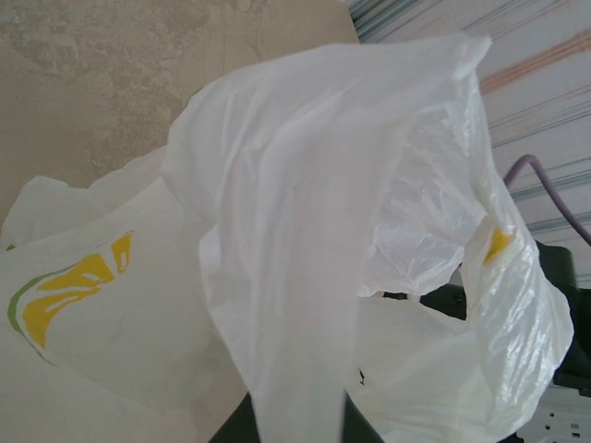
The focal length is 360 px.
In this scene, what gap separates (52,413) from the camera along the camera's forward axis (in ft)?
0.826

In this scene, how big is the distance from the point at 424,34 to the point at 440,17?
0.040m

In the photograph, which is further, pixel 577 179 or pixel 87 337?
pixel 577 179

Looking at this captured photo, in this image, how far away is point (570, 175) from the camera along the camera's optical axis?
25.57 inches

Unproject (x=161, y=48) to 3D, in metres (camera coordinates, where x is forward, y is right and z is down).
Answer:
(0.396, -0.145, -0.189)

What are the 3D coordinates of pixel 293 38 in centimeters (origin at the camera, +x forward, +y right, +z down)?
(58.9, 0.2, -29.7)

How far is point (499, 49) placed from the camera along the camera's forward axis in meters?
0.662

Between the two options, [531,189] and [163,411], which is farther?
[531,189]

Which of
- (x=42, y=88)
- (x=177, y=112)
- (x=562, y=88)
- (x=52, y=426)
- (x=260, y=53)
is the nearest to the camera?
(x=52, y=426)

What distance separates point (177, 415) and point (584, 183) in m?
0.746

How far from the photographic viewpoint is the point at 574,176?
25.41 inches

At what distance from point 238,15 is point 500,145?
1.782 feet

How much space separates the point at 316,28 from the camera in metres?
0.650

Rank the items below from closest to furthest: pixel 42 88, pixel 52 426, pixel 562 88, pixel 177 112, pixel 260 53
pixel 52 426 < pixel 42 88 < pixel 177 112 < pixel 260 53 < pixel 562 88

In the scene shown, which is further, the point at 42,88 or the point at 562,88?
the point at 562,88

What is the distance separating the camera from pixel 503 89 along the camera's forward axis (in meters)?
0.675

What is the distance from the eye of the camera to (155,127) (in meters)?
0.367

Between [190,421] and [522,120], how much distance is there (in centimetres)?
73.0

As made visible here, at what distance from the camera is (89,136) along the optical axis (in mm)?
317

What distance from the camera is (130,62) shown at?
36.4 centimetres

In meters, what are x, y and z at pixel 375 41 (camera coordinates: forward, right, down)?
(0.790, 0.185, -0.391)

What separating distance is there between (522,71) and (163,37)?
622 millimetres

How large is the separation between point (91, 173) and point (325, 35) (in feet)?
1.725
